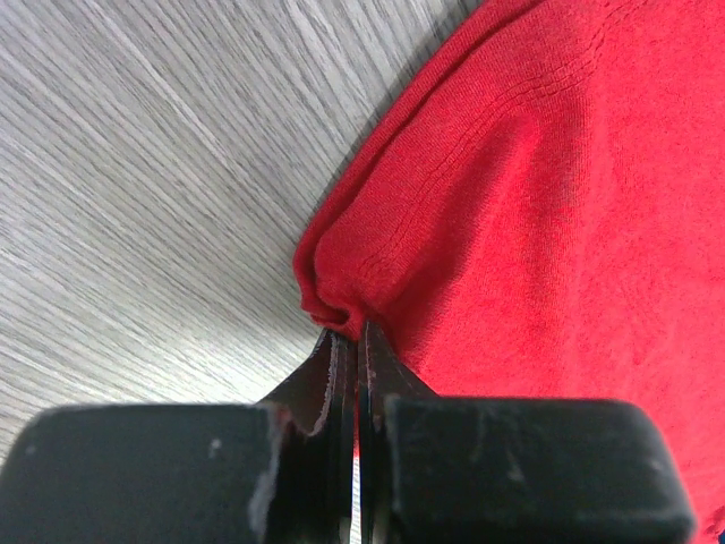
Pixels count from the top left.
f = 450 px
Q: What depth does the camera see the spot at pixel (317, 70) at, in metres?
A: Approx. 0.108 m.
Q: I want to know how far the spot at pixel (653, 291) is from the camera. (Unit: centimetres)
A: Approx. 22.2 cm.
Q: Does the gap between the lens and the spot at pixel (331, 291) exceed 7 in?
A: No.
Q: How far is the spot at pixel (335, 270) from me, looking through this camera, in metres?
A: Approx. 0.137 m.
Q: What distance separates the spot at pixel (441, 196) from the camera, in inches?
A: Approx. 5.5 in.
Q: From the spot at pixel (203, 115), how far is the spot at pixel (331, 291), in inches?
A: Approx. 2.5 in.
